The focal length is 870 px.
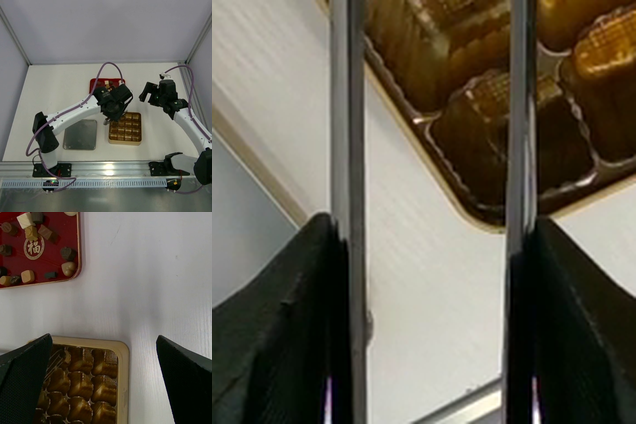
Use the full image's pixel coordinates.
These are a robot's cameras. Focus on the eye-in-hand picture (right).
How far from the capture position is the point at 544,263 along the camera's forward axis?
124mm

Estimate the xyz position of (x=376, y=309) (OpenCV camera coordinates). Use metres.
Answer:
(-0.019, 0.040, 0.364)

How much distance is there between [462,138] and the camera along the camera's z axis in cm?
27.5

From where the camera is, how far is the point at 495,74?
269 millimetres

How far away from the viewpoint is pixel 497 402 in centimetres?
39.9

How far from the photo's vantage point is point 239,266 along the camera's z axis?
351mm

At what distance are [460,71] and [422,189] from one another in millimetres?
76

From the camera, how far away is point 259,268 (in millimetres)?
351

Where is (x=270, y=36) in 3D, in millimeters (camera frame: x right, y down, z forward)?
(-53, -62, 300)

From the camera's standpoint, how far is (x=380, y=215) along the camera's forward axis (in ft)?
1.114

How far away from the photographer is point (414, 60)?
0.263 meters

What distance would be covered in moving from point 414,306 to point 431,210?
46 mm

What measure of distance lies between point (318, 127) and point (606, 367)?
0.245 meters

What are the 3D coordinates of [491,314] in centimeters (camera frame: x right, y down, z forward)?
(2.8, 4.2, 36.5)

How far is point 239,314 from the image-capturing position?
0.333 ft
